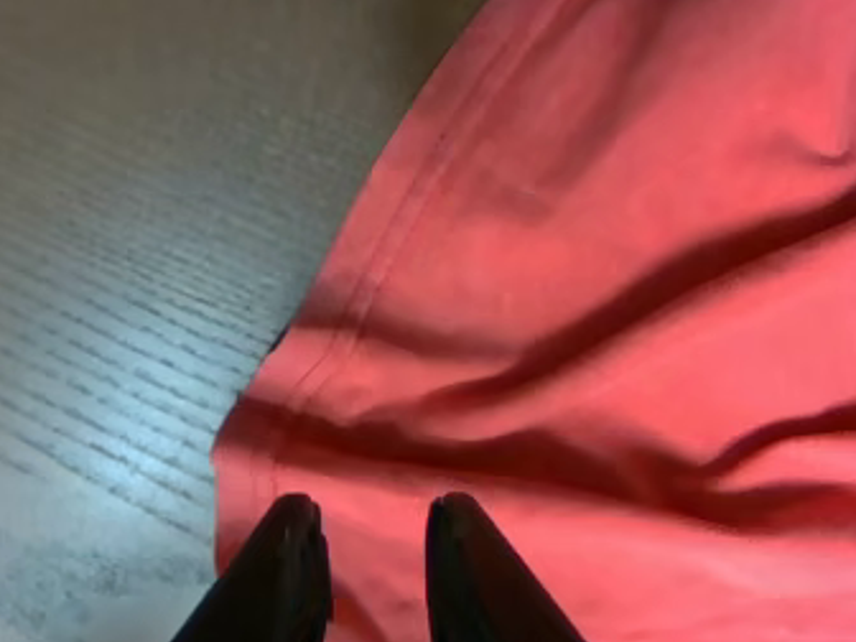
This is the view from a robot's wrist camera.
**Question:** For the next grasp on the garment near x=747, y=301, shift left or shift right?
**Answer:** Right

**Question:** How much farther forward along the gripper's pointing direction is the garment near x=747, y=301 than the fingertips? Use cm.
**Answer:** About 13.9 centimetres

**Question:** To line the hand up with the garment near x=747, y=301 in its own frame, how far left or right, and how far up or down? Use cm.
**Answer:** Right 10.8 centimetres, then down 4.9 centimetres

